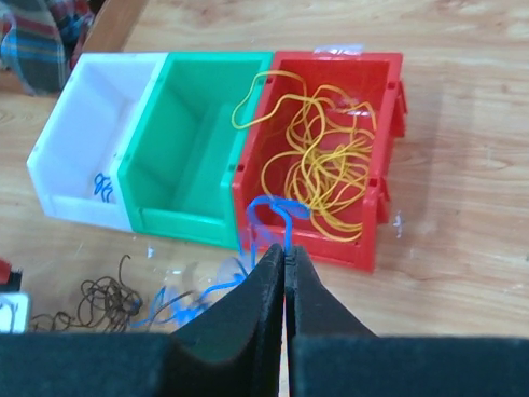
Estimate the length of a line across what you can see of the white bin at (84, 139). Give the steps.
Real size ≈ 18.3 cm
Edges: (74, 220), (107, 54)
Size in the image = sqrt((107 - 74)^2 + (220 - 54)^2) = 169 px
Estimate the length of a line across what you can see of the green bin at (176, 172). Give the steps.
Real size ≈ 18.3 cm
Edges: (172, 238), (206, 53)
Size in the image = sqrt((206 - 172)^2 + (238 - 53)^2) = 188 px
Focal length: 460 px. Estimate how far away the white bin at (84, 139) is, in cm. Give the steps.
Depth = focal length * real size / size in the image = 460 * 18.3 / 169 = 49.8 cm
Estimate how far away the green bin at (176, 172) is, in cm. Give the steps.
Depth = focal length * real size / size in the image = 460 * 18.3 / 188 = 44.8 cm
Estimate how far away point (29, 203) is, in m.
0.559
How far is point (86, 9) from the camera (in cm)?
59.8
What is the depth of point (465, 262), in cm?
38.1
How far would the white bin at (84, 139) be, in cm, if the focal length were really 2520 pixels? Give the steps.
Depth = focal length * real size / size in the image = 2520 * 18.3 / 169 = 272.9 cm
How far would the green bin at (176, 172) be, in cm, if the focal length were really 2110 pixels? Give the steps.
Depth = focal length * real size / size in the image = 2110 * 18.3 / 188 = 205.4 cm
